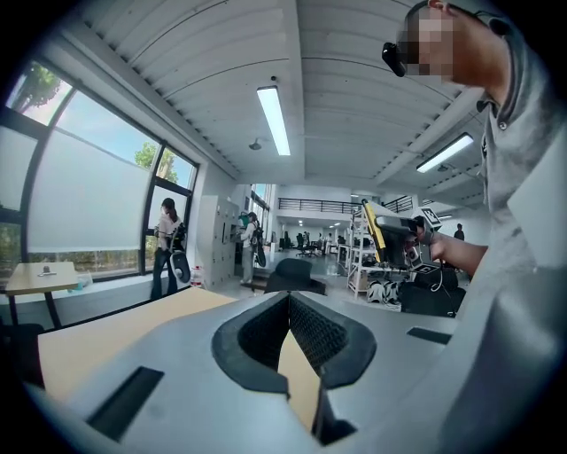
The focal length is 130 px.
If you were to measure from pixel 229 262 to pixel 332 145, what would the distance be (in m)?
3.40

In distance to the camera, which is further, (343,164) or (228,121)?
(343,164)

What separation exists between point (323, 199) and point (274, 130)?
11.858ft

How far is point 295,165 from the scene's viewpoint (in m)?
3.06

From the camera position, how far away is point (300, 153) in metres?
2.42

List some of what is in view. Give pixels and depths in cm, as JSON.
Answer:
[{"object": "knife", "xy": [381, 235], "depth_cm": 26.3}]

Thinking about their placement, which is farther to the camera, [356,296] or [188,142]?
[356,296]

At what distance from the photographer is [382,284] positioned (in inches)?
96.36

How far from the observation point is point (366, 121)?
1.56 m

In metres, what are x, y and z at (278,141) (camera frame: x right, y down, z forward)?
(-0.144, -1.284, 1.827)

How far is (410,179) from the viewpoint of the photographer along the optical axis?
9.241ft

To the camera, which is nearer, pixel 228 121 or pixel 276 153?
pixel 228 121

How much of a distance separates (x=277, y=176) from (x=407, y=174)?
3458 millimetres

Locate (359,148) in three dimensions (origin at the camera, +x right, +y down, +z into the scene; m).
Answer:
(1.365, -1.516, 2.221)

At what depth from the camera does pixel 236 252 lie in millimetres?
3481

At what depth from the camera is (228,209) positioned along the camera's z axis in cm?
286.5

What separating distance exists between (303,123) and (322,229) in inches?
161.80

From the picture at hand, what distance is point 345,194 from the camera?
4.82 m
